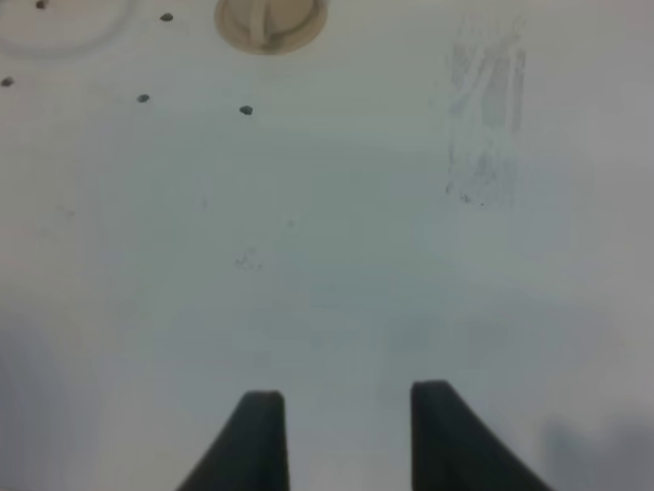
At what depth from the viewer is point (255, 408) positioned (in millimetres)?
108

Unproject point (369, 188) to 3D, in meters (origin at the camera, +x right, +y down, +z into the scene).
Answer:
(0.024, -0.031, 0.406)

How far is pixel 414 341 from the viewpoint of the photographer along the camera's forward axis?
359mm

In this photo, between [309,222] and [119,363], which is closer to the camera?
[119,363]

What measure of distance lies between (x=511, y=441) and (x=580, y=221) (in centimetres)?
12.7

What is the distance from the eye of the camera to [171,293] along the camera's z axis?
375 millimetres

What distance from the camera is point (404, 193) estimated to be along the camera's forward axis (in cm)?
40.4

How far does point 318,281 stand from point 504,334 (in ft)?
0.31

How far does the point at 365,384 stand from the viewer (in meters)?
0.35

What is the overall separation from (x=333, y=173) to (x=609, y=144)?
6.10 inches

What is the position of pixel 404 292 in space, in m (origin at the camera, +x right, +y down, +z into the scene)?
(0.039, 0.024, 0.373)

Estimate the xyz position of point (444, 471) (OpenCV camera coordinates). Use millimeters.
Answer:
(14, 28, 92)

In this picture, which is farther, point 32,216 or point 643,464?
point 32,216

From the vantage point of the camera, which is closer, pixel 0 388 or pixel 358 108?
pixel 0 388

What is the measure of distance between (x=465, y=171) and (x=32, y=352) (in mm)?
245

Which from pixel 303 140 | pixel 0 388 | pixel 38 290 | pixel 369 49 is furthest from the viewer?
pixel 369 49

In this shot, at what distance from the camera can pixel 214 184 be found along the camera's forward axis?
40.9 cm

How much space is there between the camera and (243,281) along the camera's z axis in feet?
1.24

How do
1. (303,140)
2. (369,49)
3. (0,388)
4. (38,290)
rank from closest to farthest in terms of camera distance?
(0,388) < (38,290) < (303,140) < (369,49)

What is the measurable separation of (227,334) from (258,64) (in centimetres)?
18.1

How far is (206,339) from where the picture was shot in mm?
362

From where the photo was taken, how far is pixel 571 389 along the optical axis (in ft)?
1.14

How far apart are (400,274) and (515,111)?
0.13 metres
